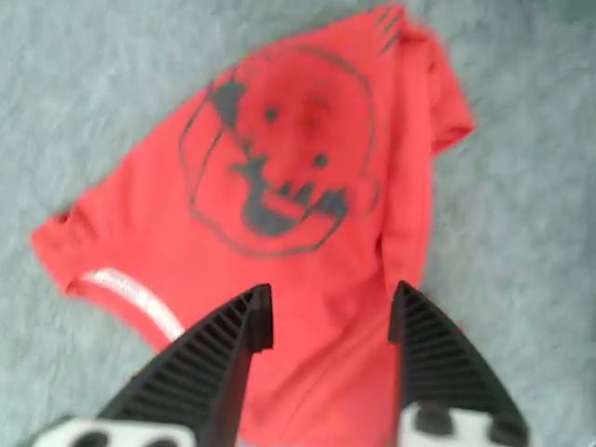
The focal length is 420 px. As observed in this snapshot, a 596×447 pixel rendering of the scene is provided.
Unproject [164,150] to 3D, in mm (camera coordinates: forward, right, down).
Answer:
(283, -89, -49)

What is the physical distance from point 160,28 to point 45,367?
0.259 meters

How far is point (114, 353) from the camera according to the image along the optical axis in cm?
30.2

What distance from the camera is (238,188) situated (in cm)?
26.9

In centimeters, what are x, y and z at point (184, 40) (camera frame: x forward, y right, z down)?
(29.0, -7.7, -12.6)

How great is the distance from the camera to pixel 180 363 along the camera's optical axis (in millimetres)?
94

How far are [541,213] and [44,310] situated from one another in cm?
34.5

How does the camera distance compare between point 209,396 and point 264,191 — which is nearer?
point 209,396

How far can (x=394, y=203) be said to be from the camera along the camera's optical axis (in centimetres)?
24.3

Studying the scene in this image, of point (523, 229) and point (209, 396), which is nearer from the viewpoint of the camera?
point (209, 396)

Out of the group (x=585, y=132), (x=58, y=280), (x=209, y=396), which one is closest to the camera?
(x=209, y=396)

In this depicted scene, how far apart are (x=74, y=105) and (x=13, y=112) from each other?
52 millimetres

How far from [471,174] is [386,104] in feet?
0.236

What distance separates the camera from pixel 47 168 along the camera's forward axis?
0.309 meters

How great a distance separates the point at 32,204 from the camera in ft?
1.023

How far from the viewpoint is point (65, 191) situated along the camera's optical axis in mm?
307

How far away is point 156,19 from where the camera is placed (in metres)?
0.294

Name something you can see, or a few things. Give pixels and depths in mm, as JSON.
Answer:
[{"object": "red shirt", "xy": [299, 177], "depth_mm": 260}]
